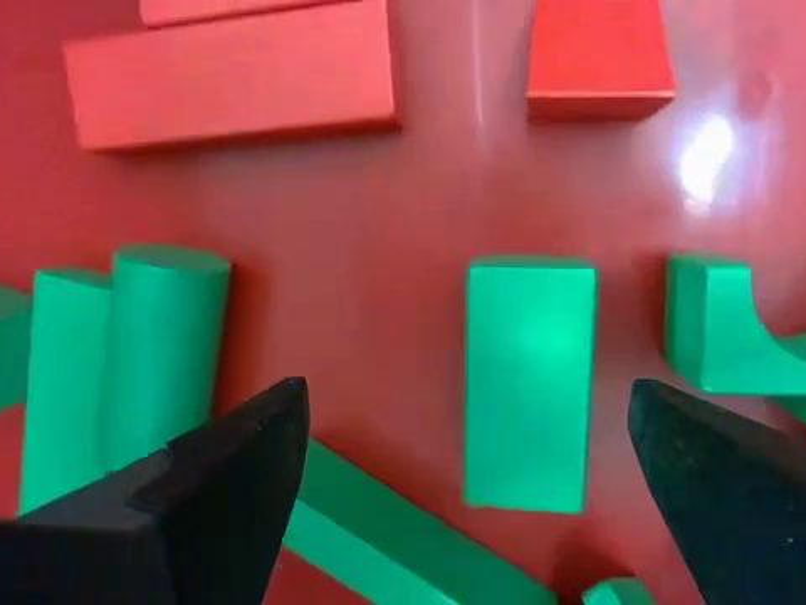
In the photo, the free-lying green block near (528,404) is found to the right of the gripper.
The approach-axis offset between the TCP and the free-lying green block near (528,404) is 1.5 cm.
